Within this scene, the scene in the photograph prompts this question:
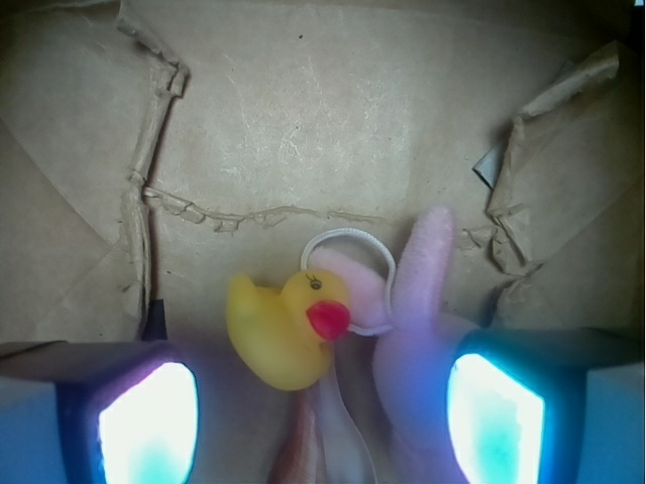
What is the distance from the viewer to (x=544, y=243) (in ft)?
0.32

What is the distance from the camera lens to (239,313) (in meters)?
0.08

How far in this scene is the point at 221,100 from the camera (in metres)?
0.10

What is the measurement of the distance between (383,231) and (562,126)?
6.3 centimetres

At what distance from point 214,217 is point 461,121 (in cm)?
7.8

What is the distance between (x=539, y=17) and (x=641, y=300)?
9.7 centimetres

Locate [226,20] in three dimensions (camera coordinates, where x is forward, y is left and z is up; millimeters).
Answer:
(92, 23, 65)

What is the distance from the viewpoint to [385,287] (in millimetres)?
87

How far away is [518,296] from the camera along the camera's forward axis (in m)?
0.10

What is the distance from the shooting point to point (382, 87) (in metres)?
0.10

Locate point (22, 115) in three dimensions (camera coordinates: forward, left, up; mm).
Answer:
(93, 87, 40)

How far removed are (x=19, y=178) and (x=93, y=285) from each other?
0.04 metres

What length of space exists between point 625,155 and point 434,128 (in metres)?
0.06

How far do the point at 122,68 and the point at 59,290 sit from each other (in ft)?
0.23

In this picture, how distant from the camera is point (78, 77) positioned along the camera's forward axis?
0.09m

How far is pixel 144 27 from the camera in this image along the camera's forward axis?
87 millimetres

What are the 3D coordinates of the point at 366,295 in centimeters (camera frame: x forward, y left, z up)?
(8.6, -1.5, -1.3)

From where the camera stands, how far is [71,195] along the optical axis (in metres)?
0.10

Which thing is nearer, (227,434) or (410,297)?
(410,297)
